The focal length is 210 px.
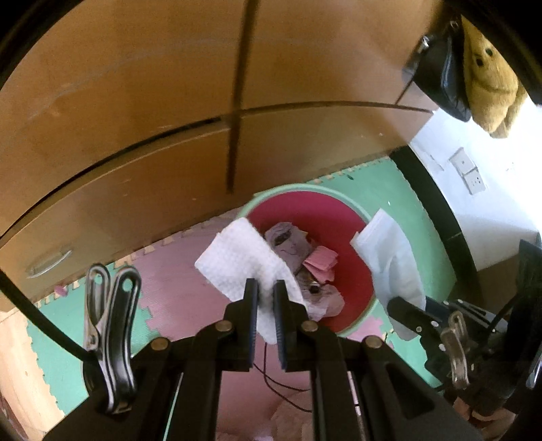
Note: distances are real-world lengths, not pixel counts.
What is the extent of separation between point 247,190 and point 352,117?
26.6cm

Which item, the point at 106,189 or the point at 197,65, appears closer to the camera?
the point at 197,65

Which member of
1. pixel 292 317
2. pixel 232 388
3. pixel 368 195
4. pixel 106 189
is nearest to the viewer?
pixel 292 317

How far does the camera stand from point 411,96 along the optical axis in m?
0.339

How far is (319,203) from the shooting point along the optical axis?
0.350 m

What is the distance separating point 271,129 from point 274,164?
0.099m

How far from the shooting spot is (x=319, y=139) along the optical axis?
0.370m

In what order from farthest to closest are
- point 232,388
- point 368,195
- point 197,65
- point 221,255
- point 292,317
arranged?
1. point 368,195
2. point 232,388
3. point 197,65
4. point 221,255
5. point 292,317

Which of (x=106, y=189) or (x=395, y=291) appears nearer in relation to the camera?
(x=395, y=291)

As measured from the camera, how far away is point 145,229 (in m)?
0.344

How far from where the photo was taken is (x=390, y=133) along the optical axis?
501 mm

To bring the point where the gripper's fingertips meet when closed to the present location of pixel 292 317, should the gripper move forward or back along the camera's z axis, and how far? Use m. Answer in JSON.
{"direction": "back", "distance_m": 0.044}

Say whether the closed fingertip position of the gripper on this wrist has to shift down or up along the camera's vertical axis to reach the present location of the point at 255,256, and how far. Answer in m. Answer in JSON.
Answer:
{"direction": "up", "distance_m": 0.020}

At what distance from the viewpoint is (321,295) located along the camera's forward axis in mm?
351

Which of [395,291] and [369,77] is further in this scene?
[369,77]

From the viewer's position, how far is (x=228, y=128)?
9.52 inches

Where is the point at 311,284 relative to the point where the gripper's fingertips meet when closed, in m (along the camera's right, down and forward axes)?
(0.088, 0.063, 0.238)

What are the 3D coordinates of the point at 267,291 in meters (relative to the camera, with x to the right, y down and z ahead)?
(0.002, 0.034, 0.114)

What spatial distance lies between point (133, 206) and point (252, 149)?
20.5cm

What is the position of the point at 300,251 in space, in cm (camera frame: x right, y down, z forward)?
(6.8, 3.8, 38.5)

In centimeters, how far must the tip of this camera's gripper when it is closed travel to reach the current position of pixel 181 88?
19.2

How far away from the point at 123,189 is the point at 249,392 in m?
0.498

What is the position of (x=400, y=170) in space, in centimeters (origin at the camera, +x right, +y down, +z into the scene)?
(62.8, -27.9, 77.5)

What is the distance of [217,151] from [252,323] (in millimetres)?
248

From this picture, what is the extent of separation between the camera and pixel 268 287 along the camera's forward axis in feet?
0.372

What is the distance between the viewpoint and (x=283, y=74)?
194mm

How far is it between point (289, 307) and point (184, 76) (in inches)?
8.15
